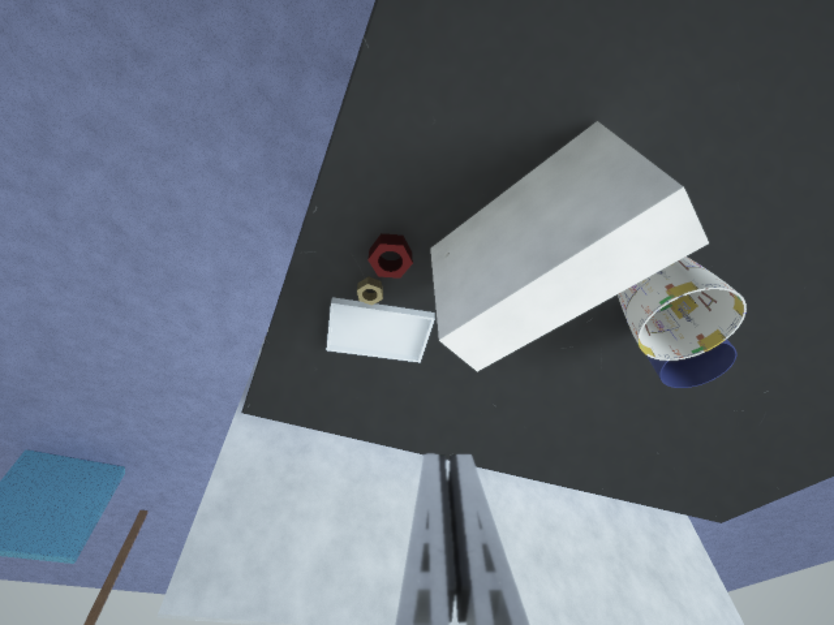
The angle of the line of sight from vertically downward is 41 degrees.
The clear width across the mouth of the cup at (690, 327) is 8.2 centimetres.
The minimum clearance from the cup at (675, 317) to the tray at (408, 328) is 19.2 centimetres.
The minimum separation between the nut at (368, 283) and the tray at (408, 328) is 0.8 centimetres.
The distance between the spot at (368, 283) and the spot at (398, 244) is 6.1 centimetres.
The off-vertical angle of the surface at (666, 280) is 6 degrees.
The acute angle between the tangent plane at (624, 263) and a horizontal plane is 0 degrees.
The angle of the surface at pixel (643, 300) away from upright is 6 degrees.
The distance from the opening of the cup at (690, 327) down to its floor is 10.0 centimetres.
